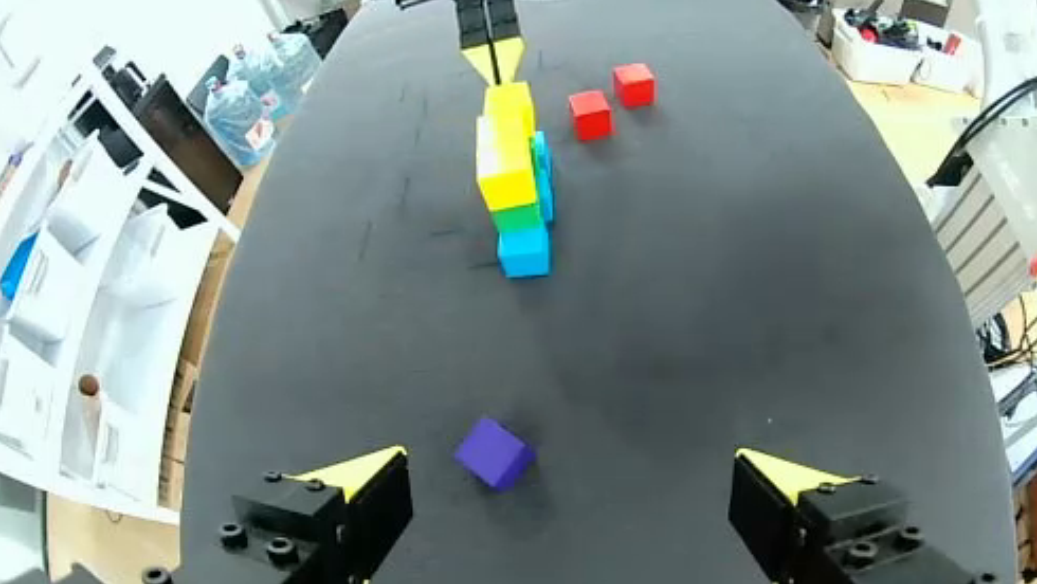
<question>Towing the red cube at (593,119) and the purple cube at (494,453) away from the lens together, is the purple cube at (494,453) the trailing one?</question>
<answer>Yes</answer>
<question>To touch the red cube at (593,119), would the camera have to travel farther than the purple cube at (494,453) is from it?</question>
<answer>Yes</answer>
